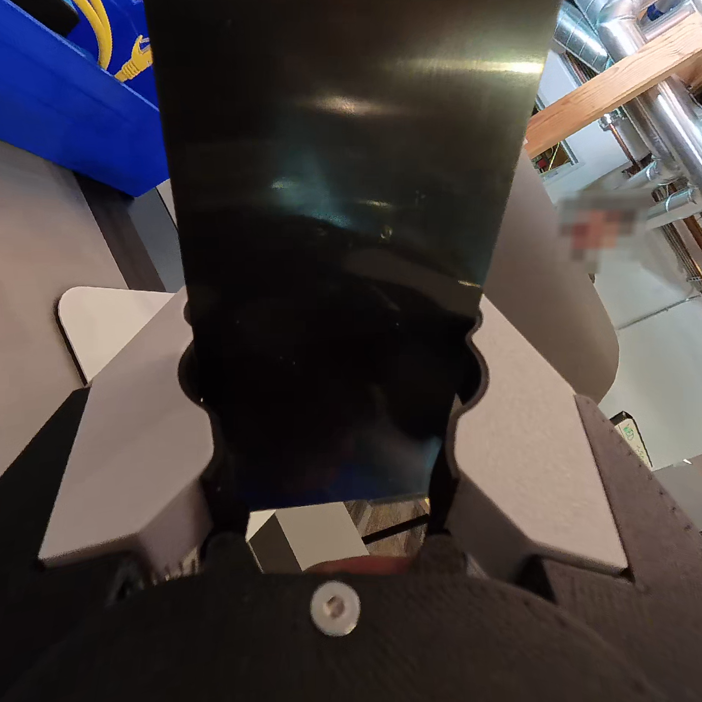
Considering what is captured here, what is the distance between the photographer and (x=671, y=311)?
397.7cm

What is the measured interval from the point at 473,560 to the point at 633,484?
0.03m

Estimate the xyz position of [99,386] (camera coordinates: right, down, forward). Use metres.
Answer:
(-0.054, 0.007, 0.086)

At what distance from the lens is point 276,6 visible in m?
0.07

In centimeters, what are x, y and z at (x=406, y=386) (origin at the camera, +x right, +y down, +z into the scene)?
(1.5, 0.9, 11.6)

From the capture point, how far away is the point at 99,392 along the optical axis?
0.08 meters

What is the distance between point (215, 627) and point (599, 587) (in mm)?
51

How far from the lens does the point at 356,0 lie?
6.7 cm

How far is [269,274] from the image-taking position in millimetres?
93

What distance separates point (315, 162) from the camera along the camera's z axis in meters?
0.08

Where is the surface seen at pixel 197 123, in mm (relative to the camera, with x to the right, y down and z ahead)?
(-30, -44, 74)

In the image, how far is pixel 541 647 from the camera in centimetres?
5.0

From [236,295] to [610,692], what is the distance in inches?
3.43

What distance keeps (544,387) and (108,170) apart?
414mm

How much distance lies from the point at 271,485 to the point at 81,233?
0.31 metres

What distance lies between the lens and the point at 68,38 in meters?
0.40

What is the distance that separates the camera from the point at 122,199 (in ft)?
1.28

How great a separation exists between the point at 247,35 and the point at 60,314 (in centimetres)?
26.7
